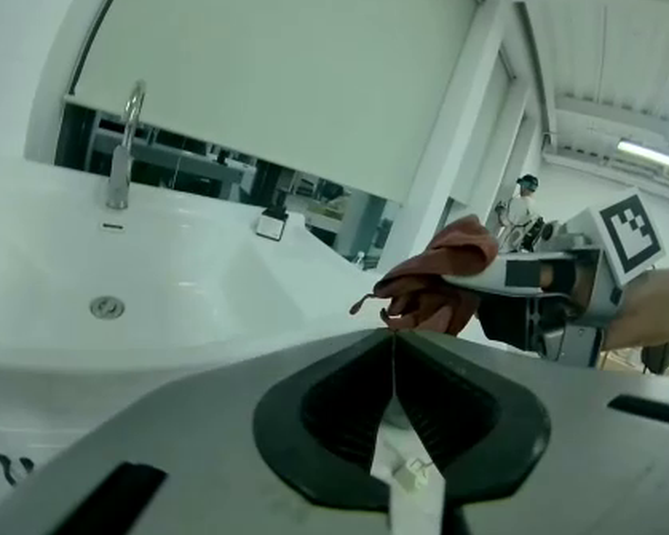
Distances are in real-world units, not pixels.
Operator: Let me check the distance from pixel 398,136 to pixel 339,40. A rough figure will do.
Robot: 56 cm.
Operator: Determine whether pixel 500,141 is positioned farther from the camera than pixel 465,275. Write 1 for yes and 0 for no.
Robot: 1
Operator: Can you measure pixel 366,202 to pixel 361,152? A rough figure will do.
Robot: 66 cm.
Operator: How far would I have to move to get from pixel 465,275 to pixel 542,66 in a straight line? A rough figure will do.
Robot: 268 cm.
